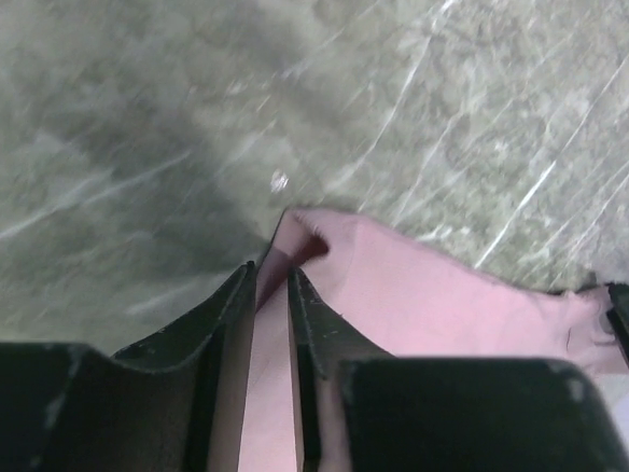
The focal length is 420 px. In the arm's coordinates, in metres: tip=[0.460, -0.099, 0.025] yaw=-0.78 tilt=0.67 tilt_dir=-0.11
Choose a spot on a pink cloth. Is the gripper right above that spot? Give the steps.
Pink cloth: at (421, 305)
Going straight down, the gripper lands at: (258, 263)
Gap right in the picture ≈ 0.093 m
Gap up in the picture ≈ -0.054 m
Picture right, in the arm's axes = (cos(yaw), sin(yaw)) = (cos(-0.78), sin(-0.78)) = (0.711, -0.703)
Picture up, in the arm's axes = (-sin(yaw), cos(yaw)) = (0.703, 0.711)
Move = gap right · picture right + gap up · picture up = 0.093 · (0.711, -0.703) + (-0.054) · (0.703, 0.711) = (0.028, -0.104) m
New position = tip + move = (0.460, -0.099) + (0.028, -0.104) = (0.488, -0.203) m
Distance to move = √(0.028² + (-0.104)²) = 0.108 m
Lined up (within 0.02 m)? 0.108 ≥ 0.02, so no
